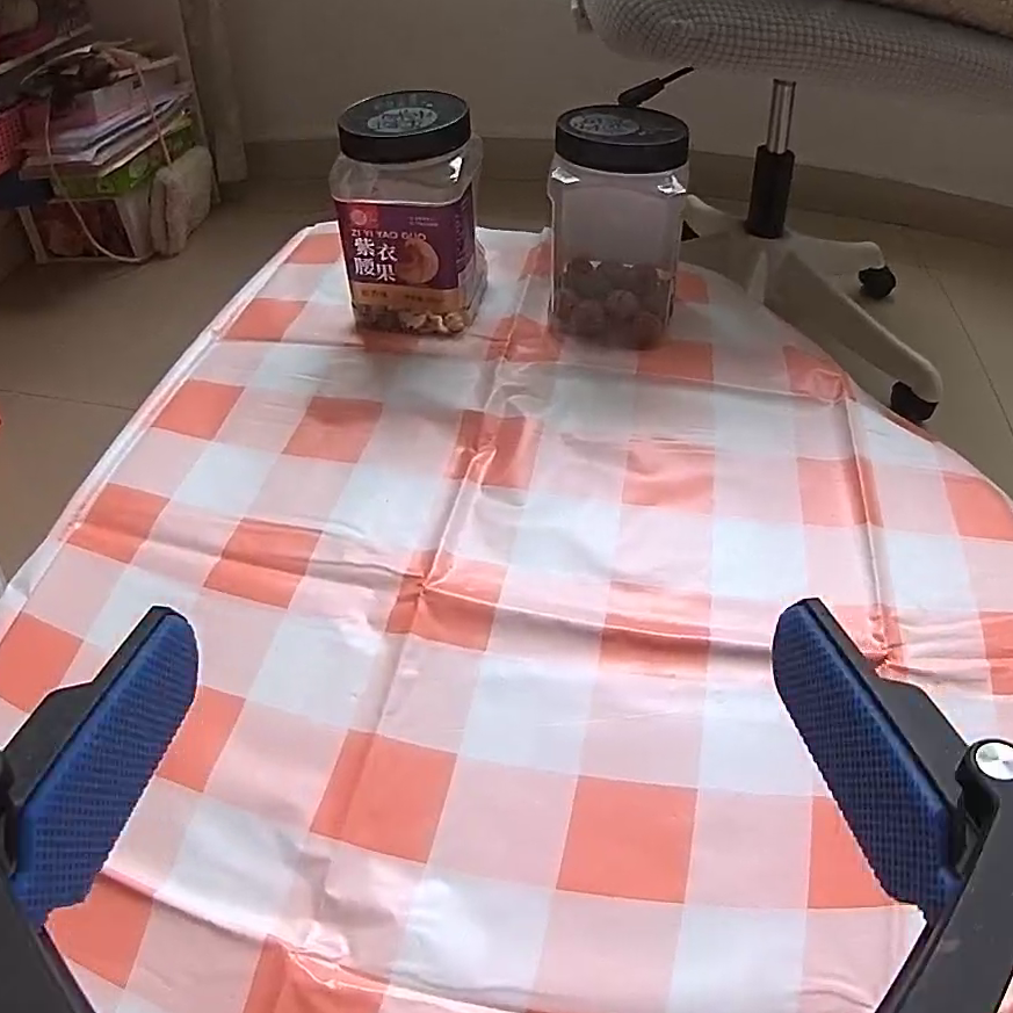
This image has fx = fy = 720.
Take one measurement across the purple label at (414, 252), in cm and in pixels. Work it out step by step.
Real size ~ 9.5 cm
Edges: (346, 259), (475, 247)
Apparent size = sqrt((475 - 346)**2 + (259 - 247)**2) = 130 px
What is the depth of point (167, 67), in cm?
118.5
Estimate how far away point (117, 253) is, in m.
1.249
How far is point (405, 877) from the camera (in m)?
0.259
